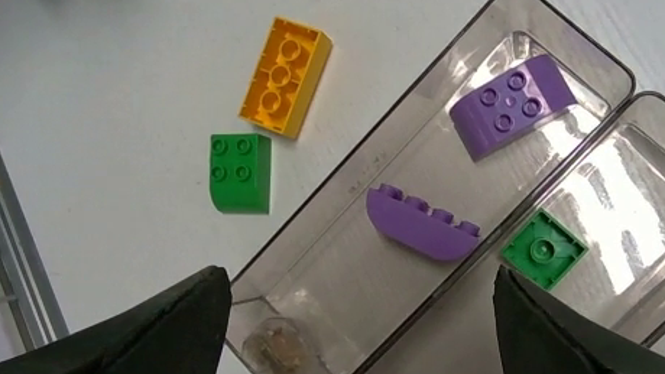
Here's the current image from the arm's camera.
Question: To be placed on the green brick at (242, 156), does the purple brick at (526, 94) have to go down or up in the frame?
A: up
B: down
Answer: B: down

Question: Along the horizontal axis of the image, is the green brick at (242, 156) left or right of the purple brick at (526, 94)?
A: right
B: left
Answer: B: left

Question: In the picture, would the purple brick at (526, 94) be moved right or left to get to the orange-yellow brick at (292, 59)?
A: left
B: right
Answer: A: left

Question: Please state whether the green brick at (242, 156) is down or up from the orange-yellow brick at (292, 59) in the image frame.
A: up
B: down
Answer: B: down

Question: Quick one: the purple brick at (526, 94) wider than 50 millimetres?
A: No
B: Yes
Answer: A: No

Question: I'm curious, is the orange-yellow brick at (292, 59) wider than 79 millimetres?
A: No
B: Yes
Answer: A: No

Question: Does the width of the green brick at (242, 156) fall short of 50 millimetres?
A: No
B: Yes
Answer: B: Yes

